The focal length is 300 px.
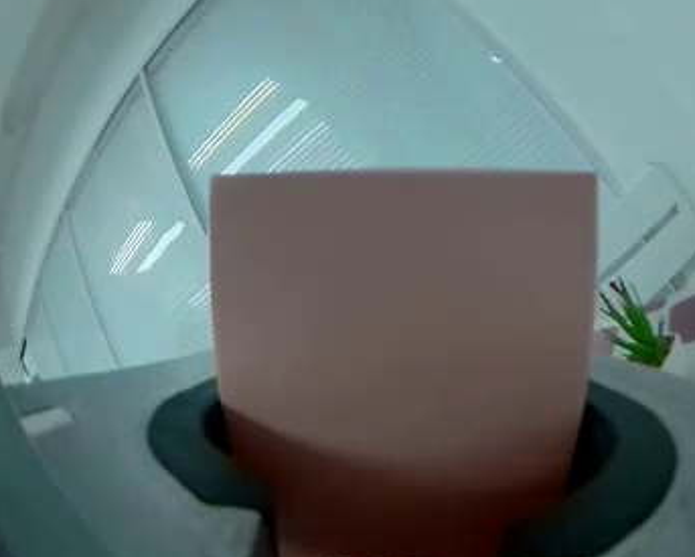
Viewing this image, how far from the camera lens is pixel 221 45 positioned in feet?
3.107

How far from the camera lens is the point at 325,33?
77.3cm

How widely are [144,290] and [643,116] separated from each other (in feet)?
6.267

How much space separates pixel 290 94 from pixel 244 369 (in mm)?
1004

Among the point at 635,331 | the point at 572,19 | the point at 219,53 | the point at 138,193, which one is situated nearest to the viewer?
the point at 635,331

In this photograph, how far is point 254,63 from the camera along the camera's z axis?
2.949 ft

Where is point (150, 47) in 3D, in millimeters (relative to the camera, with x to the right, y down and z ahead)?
(-953, -948, 1048)

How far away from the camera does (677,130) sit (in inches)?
16.80

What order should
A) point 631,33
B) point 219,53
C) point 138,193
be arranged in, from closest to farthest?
point 631,33 → point 219,53 → point 138,193

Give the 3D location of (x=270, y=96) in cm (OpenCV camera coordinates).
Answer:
(-27.8, -57.9, 89.4)

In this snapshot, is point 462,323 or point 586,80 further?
point 586,80

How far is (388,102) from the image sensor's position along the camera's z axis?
74.6cm

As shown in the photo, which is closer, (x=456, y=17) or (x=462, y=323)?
(x=462, y=323)

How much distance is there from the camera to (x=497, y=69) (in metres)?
0.603

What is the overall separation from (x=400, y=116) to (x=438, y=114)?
0.109 metres

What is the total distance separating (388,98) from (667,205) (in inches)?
31.39

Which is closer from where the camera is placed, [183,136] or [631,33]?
[631,33]

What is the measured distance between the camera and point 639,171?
50.3 cm

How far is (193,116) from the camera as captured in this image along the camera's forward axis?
105.0 centimetres

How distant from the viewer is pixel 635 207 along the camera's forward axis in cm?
51.0

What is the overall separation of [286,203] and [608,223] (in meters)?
0.775

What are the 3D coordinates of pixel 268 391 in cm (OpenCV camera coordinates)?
(-1.8, 2.6, 7.1)

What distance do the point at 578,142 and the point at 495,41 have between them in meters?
0.352
